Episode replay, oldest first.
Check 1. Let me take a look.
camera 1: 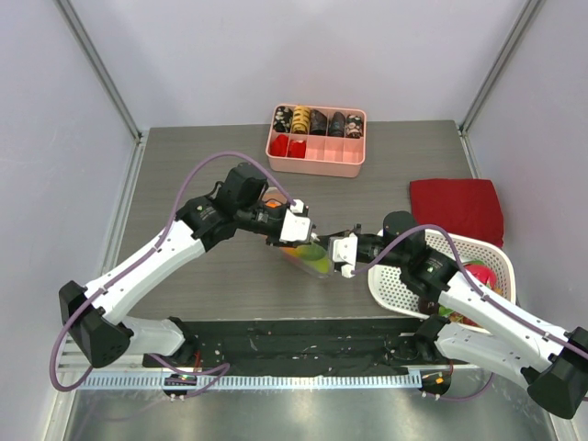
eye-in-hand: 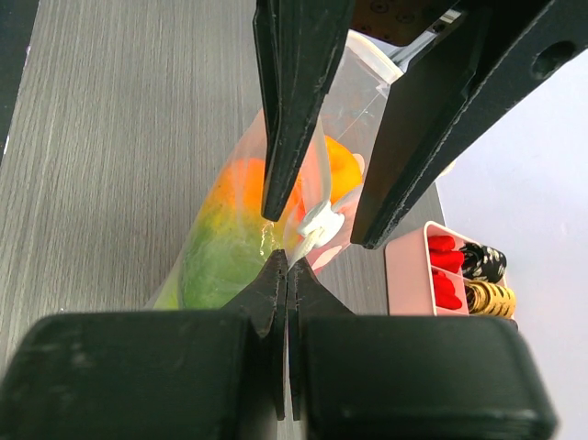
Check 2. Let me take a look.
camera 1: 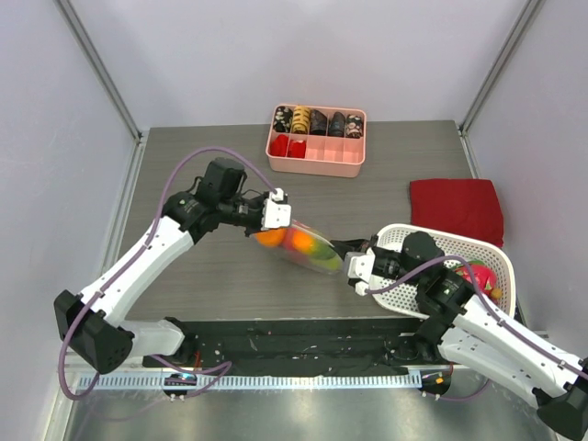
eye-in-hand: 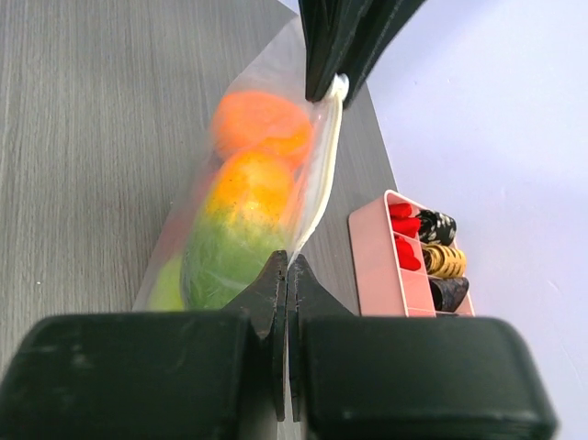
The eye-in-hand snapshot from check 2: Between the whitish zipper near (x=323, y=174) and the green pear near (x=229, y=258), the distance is 2.7 inches.
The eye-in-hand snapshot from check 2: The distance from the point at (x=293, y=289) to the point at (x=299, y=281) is 0.3 inches.
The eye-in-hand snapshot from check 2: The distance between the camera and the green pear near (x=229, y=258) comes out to 7.2 inches.
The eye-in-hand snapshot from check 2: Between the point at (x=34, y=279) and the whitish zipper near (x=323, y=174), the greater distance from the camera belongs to the point at (x=34, y=279).
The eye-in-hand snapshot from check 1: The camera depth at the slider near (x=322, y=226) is 4.9 inches.
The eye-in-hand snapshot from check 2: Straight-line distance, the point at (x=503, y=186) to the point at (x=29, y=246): 26.8 inches.
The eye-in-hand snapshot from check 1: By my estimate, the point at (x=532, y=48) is 3.3 inches from the camera.
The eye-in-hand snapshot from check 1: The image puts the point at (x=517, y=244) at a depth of 24.3 inches.
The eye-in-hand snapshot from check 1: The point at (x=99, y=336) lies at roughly 1.3 inches from the camera.
